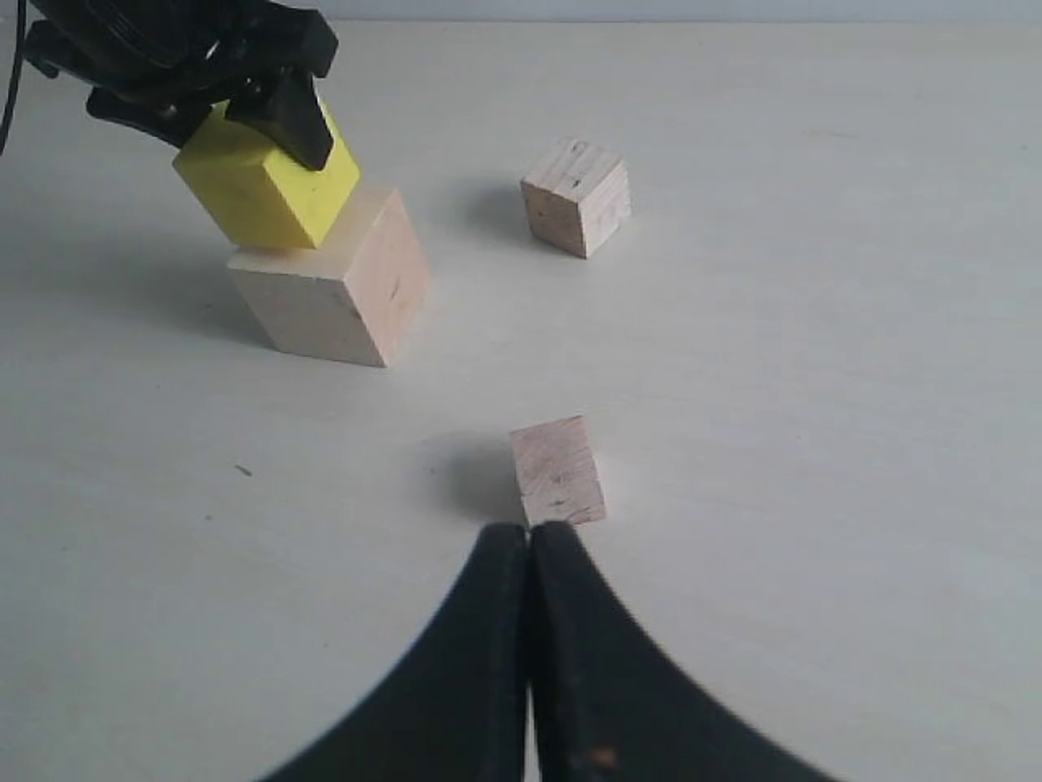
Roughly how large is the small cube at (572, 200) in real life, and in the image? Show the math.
Real size ≈ 7.4 cm
Edges: (538, 236), (616, 155)
Size in pixels = √((616 - 538)² + (236 - 155)²) = 112 px
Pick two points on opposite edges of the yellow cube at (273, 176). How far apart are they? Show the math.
Real size ≈ 9.3 cm
Edges: (181, 175), (358, 178)
Size in pixels = √((358 - 181)² + (178 - 175)²) = 177 px
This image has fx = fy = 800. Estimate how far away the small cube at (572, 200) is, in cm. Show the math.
Distance from the camera = focal length · real size / size in pixels = 800 · 7.4 / 112 = 52.9 cm
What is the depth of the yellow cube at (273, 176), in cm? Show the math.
Distance from the camera = focal length · real size / size in pixels = 800 · 9.3 / 177 = 42.0 cm
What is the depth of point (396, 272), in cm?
49.7
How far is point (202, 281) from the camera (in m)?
0.586
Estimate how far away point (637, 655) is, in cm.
8.1
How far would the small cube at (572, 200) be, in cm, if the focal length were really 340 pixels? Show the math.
Distance from the camera = focal length · real size / size in pixels = 340 · 7.4 / 112 = 22.5 cm
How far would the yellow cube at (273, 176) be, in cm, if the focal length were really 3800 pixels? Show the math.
Distance from the camera = focal length · real size / size in pixels = 3800 · 9.3 / 177 = 199.7 cm
